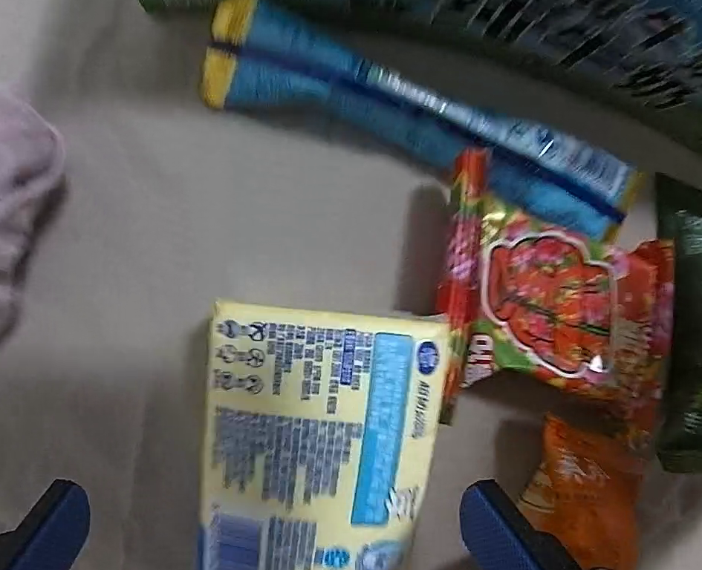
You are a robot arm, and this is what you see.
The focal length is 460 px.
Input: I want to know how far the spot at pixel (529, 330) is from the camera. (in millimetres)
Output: 131 mm
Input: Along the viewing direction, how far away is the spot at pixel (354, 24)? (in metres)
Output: 0.145 m
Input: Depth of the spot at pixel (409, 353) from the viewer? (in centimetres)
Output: 10.6 cm
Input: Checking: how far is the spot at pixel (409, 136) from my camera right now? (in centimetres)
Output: 14.0 cm
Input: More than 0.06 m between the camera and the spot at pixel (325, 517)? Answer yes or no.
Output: yes
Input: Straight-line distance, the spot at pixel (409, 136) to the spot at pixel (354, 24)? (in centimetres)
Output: 4.9 cm
